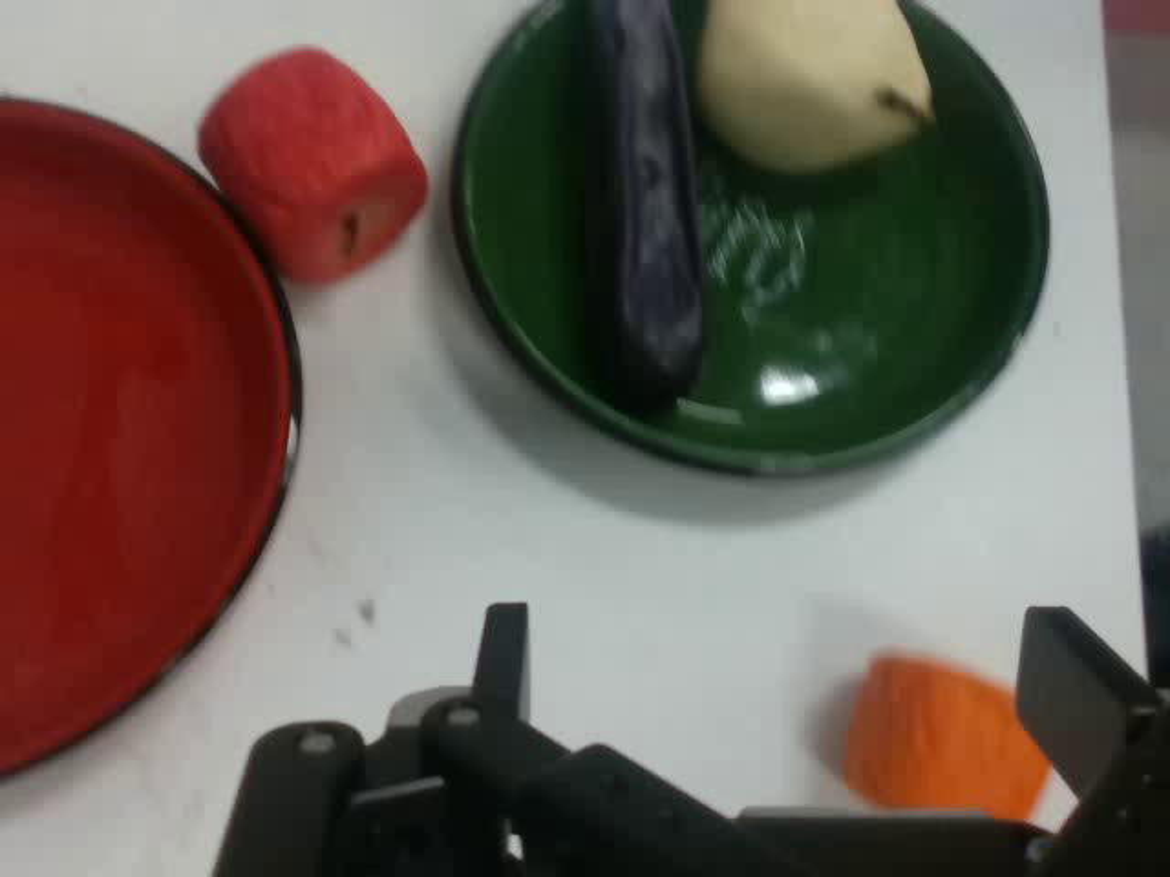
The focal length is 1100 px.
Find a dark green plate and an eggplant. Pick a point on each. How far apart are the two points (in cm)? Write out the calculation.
Dark green plate: at (871, 300), depth ≈ 42.6 cm
Eggplant: at (648, 145), depth ≈ 38.9 cm
Offset across the image ≈ 10.1 cm
Depth offset = 42.6 - 38.9 = 3.7 cm
Total distance = √(offset across the image² + depth offset²) = √(10.1² + 3.7²) = 10.8 cm
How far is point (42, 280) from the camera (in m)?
0.40
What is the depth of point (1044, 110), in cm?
45.9
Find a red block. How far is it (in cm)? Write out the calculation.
Location: (302, 145)
Opposite edges: (244, 213), (388, 107)
Span in the image = √((388 - 244)² + (213 - 107)²) = 179 px
Physical span ≈ 6.1 cm
Distance = focal length × physical span / span in the image = 1100 × 6.1 / 179 = 37.5 cm
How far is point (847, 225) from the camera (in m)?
0.44
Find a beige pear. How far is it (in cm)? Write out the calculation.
Location: (814, 86)
Opposite edges: (699, 86), (929, 86)
Span in the image = 929 - 699 = 230 px
Physical span ≈ 8.3 cm
Distance = focal length × physical span / span in the image = 1100 × 8.3 / 230 = 39.7 cm
